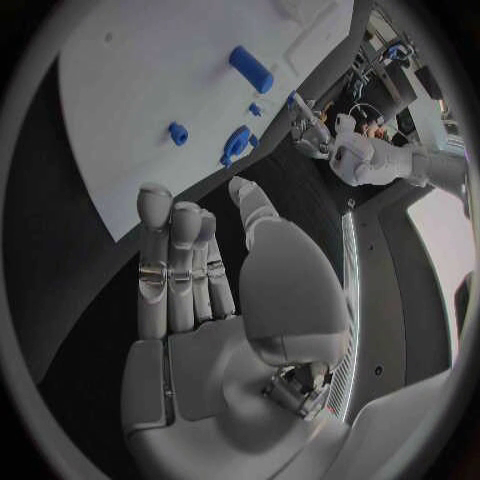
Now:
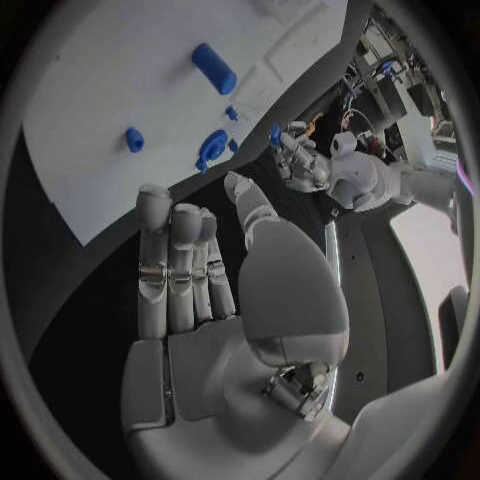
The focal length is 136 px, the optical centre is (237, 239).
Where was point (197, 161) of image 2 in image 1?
[222, 157]
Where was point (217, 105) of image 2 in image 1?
[243, 102]
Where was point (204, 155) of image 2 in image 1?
[229, 151]
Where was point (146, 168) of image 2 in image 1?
[179, 163]
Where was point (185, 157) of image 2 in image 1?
[212, 153]
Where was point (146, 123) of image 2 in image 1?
[185, 119]
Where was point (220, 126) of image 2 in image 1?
[244, 122]
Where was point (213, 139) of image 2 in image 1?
[237, 135]
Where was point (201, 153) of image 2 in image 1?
[226, 149]
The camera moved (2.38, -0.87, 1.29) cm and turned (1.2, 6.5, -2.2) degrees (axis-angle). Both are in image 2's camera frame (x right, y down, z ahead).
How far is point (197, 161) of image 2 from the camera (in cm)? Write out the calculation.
Same point in image 1: (222, 157)
Lens distortion: too large to triangulate
Depth by eye ≈ 24.6 cm
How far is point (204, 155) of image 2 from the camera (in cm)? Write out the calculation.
Same point in image 1: (229, 151)
Lens distortion: too large to triangulate
Depth by eye ≈ 22.7 cm
